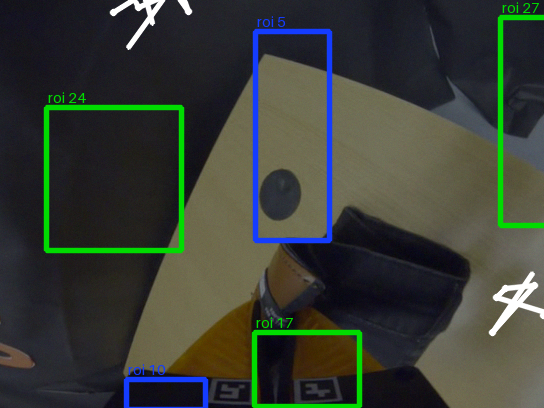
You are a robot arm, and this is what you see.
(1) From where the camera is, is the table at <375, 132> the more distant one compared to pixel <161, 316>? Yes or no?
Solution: no
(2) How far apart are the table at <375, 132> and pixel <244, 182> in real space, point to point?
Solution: roughly 6.8 inches
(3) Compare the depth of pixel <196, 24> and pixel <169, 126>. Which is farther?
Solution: pixel <169, 126>
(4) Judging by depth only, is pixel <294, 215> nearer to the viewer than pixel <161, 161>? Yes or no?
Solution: yes
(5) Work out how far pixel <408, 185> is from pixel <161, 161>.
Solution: roughly 12.4 inches
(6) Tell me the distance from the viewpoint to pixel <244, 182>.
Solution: roughly 13.4 inches
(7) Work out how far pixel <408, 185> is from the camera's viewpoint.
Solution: roughly 8.2 inches
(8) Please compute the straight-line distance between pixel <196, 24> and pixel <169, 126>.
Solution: roughly 6.2 inches
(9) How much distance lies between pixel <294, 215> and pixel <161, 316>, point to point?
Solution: roughly 15.6 inches
